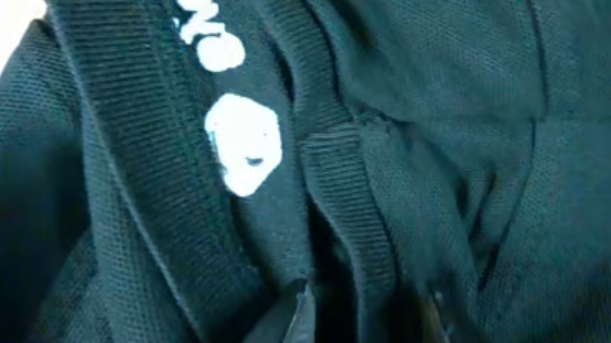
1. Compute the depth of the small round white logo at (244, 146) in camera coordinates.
3.8 inches
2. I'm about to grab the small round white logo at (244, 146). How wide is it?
0.5 inches
